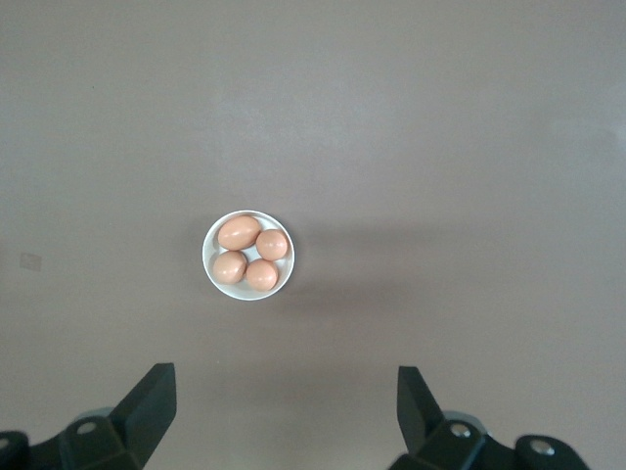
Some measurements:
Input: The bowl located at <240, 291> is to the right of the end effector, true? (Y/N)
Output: N
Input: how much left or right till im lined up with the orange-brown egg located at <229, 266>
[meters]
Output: Left 0.097 meters
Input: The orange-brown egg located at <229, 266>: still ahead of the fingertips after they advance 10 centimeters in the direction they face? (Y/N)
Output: Y
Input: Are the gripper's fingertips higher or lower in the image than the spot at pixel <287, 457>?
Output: Higher
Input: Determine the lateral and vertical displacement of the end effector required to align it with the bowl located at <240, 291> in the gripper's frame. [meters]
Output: Left 0.086 meters / down 0.052 meters
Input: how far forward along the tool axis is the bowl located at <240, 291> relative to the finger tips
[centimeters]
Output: ~33.5 centimeters
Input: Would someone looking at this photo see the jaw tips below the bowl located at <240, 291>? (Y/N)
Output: Y
